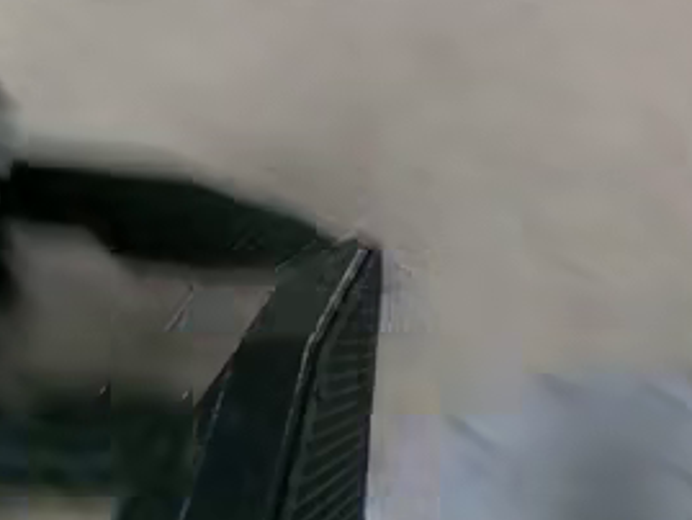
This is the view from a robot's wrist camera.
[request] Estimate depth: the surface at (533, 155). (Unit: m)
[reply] 0.23
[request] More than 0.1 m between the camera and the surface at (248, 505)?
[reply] no
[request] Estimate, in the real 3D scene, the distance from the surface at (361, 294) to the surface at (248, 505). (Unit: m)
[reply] 0.03
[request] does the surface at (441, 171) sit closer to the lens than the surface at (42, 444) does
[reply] no
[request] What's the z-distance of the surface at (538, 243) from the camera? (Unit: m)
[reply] 0.21
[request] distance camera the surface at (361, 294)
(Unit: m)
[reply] 0.10
